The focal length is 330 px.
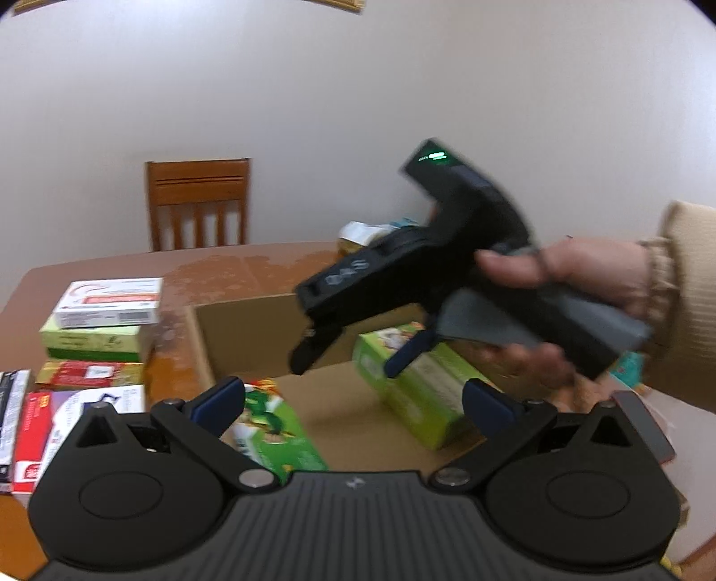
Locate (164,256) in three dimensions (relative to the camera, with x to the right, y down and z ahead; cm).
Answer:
(-37.7, -9.4, 56.4)

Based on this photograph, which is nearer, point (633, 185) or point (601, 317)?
point (601, 317)

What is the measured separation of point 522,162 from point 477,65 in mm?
532

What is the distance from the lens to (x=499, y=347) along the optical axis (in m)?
0.18

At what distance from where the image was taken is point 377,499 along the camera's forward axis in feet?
0.17

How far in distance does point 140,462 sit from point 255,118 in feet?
3.95

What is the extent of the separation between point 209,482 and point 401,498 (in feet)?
0.12

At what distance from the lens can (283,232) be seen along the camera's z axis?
4.163 ft

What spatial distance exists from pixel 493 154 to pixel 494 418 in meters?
1.40

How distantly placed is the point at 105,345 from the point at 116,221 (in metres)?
0.92

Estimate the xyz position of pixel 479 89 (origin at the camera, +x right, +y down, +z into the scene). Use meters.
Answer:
(0.530, -0.954, 1.190)

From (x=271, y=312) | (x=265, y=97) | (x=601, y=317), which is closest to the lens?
(x=601, y=317)

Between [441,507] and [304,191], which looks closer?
[441,507]

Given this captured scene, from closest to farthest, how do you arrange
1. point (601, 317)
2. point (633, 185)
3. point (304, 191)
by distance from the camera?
point (601, 317), point (633, 185), point (304, 191)

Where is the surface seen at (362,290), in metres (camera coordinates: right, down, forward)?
(0.002, -0.008, 0.177)

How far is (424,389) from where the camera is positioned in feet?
1.02

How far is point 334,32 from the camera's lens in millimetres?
939

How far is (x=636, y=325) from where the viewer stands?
129 millimetres

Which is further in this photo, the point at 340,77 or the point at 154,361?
the point at 340,77

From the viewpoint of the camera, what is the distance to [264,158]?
1.09 m

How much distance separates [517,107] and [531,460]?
4.673ft

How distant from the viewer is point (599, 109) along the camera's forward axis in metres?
0.77

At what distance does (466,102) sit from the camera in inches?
49.99
